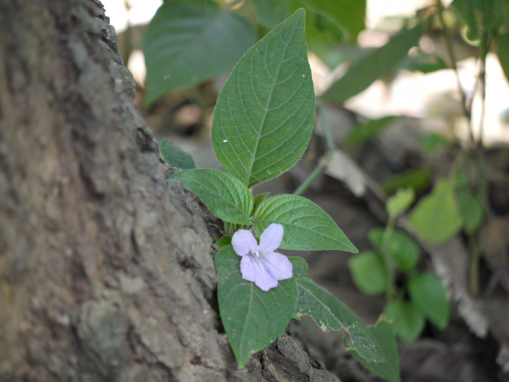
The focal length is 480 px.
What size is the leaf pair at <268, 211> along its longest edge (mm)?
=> About 92 mm.
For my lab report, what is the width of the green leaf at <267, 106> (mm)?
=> About 47 mm.
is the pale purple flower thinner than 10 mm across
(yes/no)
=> No.
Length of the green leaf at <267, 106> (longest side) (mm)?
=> About 86 mm.
